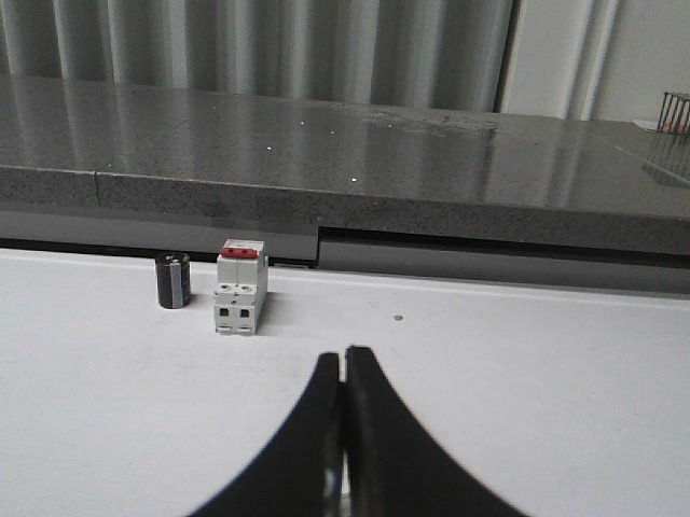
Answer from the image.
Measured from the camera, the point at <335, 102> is 110 cm away.
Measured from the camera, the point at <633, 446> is 37 cm away.
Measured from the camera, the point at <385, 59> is 108 cm away.
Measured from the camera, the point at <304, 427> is 8 cm away.
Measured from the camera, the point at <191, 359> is 43 cm away.
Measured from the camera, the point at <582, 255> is 59 cm away.
